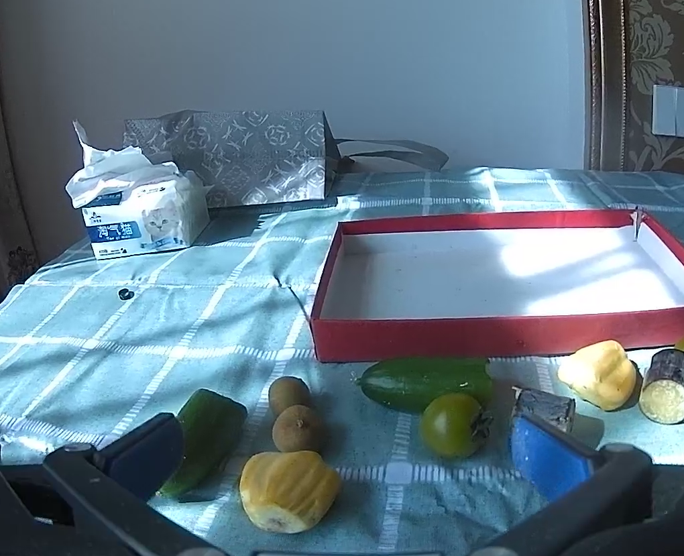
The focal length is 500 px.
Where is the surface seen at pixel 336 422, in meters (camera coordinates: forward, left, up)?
(0.281, 0.003, -0.083)

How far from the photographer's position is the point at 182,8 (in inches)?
32.69

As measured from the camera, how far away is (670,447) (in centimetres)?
22.1

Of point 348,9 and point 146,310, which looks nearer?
point 146,310

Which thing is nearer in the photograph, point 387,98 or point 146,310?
point 146,310

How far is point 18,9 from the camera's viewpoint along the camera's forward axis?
84.7 cm

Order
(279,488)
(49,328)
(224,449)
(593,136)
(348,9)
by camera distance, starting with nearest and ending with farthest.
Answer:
1. (279,488)
2. (224,449)
3. (49,328)
4. (593,136)
5. (348,9)

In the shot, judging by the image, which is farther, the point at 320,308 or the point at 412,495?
the point at 320,308

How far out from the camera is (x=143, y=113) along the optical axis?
36.81 inches

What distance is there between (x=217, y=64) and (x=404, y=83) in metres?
0.354

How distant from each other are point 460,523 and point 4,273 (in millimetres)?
1083

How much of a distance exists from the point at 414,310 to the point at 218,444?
188mm

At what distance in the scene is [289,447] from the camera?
0.821 ft

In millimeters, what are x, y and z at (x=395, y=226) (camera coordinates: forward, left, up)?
(483, -52, 50)

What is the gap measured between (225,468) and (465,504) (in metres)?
0.130

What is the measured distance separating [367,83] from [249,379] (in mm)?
678

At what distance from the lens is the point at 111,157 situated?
52.0 cm

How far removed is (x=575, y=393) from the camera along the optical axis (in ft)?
0.892

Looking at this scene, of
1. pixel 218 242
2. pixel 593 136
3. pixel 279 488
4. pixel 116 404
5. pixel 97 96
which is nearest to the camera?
pixel 279 488

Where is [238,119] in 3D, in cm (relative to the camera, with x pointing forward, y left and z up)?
(61.5, 13.4, 20.5)

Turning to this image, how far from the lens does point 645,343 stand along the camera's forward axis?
30.0 centimetres

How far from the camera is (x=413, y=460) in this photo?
24.7cm

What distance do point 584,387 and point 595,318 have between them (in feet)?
0.176
